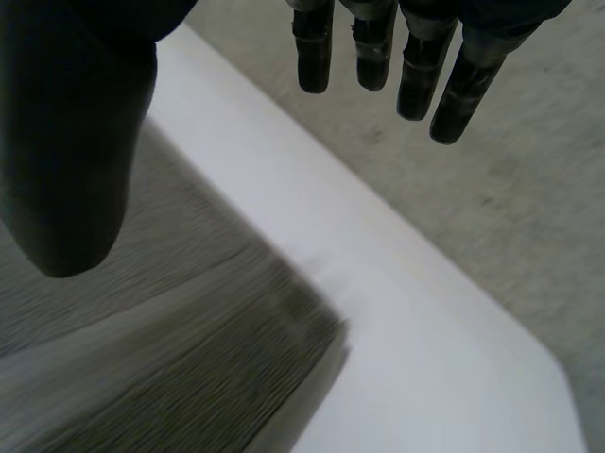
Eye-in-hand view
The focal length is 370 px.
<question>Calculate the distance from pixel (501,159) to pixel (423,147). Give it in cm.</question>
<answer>approximately 11 centimeters</answer>
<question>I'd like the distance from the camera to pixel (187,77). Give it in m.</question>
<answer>approximately 0.54 meters</answer>
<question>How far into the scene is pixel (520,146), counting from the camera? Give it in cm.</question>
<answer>approximately 53 centimeters</answer>
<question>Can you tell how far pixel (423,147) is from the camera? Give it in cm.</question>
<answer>approximately 59 centimeters</answer>
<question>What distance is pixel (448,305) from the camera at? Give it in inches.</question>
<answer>approximately 19 inches</answer>
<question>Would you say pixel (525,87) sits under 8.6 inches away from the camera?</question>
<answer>no</answer>
